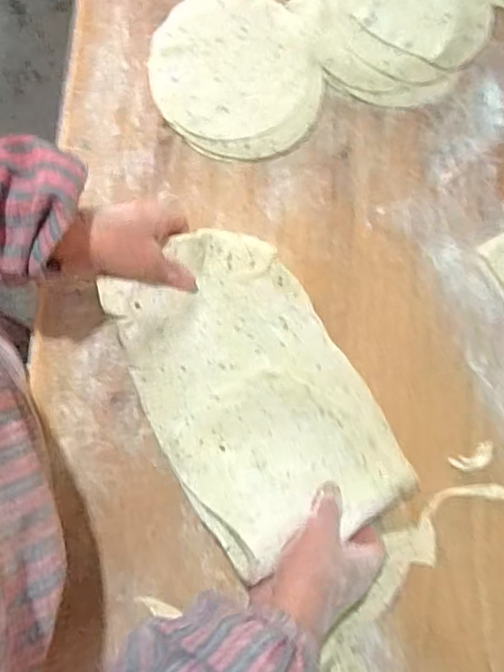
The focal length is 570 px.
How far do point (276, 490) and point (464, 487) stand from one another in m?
0.169

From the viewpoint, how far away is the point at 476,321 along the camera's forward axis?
0.550m

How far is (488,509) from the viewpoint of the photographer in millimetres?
537

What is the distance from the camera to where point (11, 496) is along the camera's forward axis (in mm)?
303

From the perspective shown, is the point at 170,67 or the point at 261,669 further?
the point at 170,67

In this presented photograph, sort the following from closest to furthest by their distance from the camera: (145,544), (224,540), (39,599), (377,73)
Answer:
(39,599)
(224,540)
(145,544)
(377,73)

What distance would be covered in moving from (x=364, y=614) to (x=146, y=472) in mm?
204

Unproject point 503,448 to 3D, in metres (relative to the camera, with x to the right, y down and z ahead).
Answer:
(0.205, 0.088, 0.542)

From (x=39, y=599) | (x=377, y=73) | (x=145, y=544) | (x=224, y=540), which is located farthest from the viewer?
(x=377, y=73)

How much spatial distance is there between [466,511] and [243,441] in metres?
0.197

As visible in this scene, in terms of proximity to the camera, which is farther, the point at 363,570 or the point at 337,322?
the point at 337,322

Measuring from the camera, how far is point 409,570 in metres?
0.521

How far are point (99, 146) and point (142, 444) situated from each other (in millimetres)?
271

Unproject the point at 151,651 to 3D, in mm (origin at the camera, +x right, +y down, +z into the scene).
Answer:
(-71, 203, 403)

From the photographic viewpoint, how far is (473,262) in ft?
1.811

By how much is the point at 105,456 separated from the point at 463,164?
424 mm

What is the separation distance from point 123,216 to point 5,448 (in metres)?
0.196

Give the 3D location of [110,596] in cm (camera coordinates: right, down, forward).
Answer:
(-11.6, 20.0, 47.1)

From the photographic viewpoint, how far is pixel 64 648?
456 millimetres

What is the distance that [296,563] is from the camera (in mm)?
406

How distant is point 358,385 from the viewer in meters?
0.523

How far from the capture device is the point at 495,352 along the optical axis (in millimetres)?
550
